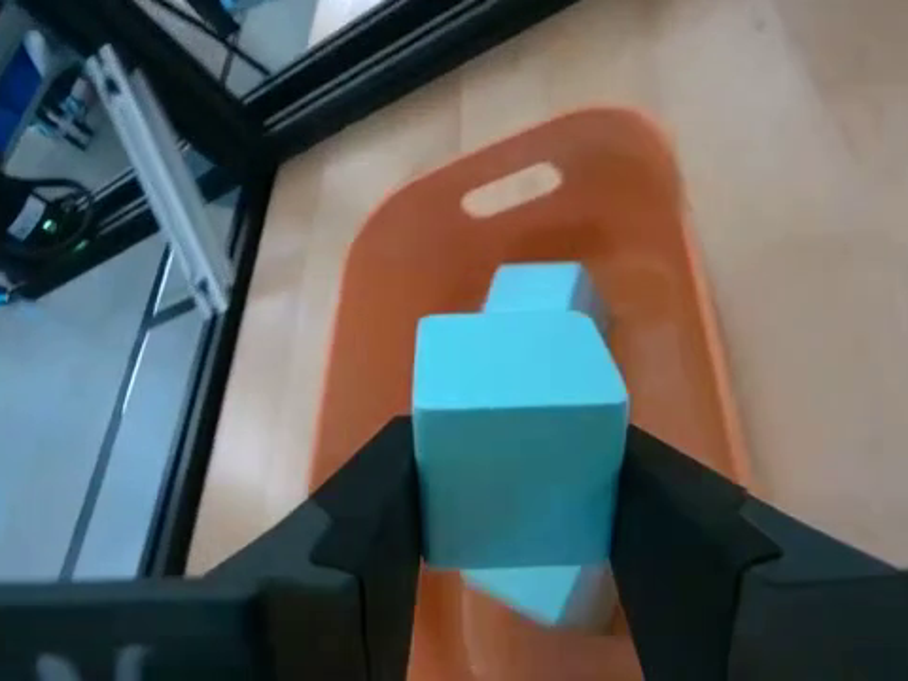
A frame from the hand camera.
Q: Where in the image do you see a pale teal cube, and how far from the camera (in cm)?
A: [521, 409], 8.2 cm
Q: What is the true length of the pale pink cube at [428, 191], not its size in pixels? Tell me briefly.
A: I don't see a pale pink cube.
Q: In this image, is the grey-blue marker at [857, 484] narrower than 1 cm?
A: This photo doesn't show any grey-blue marker.
